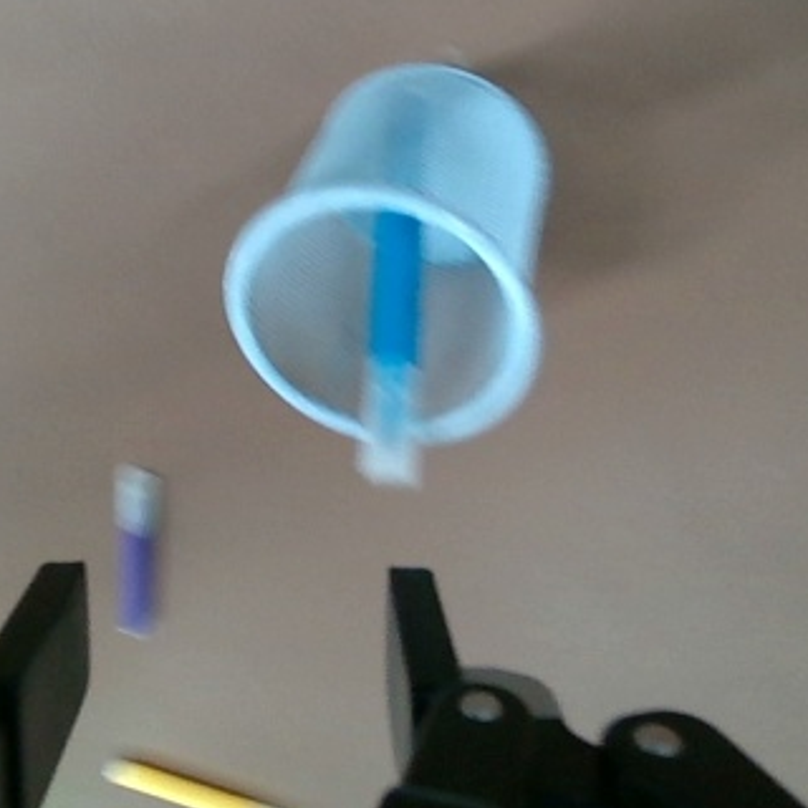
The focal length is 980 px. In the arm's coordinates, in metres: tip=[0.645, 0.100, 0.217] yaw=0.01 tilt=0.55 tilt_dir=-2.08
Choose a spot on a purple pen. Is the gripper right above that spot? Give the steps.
Purple pen: pixel (140, 488)
Going straight down, the gripper lands at: (453, 94)
Offset right in the picture: about -0.144 m
Offset up in the picture: about -0.235 m
Picture right, in the arm's axes = (cos(yaw), sin(yaw)) = (cos(0.01), sin(0.01)) = (1.000, 0.010)
Picture up, in the arm's axes = (-sin(yaw), cos(yaw)) = (-0.010, 1.000)
Move = offset right * picture right + offset up * picture up = -0.144 * (1.000, 0.010) + (-0.235) * (-0.010, 1.000) = (-0.142, -0.236) m
Goal = tip + move = (0.645, 0.100) + (-0.142, -0.236) = (0.503, -0.136) m
Distance to move = sqrt((-0.142)^2 + (-0.236)^2) = 0.275 m
Lined up (within 0.02 m)? 0.275 >= 0.02, so no
